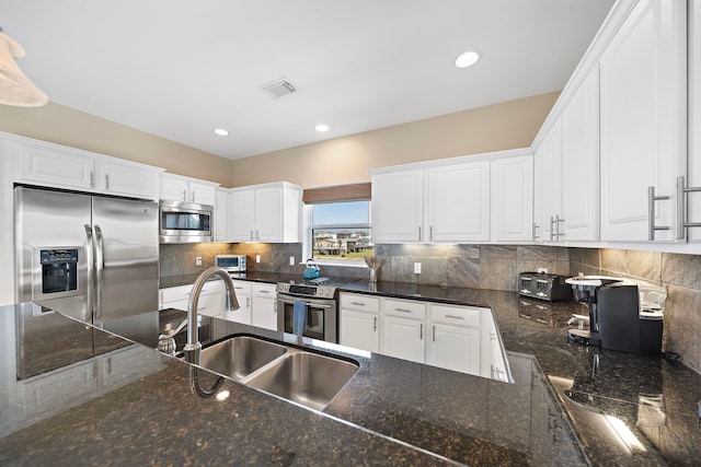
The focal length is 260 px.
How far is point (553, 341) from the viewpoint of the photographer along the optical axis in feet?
4.46

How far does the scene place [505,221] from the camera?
8.05 feet

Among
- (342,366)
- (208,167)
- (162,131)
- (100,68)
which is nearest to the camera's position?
(342,366)

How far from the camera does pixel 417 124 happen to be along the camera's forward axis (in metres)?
3.17

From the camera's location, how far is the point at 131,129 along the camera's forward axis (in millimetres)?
3273

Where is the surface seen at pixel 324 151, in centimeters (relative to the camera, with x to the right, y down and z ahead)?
(-37, -117, 377)

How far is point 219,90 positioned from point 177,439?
284 cm

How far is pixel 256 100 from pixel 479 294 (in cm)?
294

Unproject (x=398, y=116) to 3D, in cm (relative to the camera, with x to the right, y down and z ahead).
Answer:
(55, -135, 306)

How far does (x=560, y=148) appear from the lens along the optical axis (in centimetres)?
167

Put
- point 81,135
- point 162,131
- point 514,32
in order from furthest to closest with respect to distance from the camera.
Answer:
point 162,131 > point 81,135 > point 514,32

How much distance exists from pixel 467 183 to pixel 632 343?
1.74 metres

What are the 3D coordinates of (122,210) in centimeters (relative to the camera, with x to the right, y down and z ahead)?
(-228, -23, 264)

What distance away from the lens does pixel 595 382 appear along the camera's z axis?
98 cm

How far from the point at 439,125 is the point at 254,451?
328 centimetres

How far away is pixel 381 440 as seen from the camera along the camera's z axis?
0.47 metres

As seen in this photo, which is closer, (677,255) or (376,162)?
(677,255)

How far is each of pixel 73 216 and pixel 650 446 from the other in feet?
12.0

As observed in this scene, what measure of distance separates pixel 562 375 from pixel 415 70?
7.43ft

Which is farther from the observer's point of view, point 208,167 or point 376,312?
point 208,167

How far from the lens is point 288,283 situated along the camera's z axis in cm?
310

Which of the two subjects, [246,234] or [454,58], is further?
[246,234]

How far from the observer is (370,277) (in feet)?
10.6
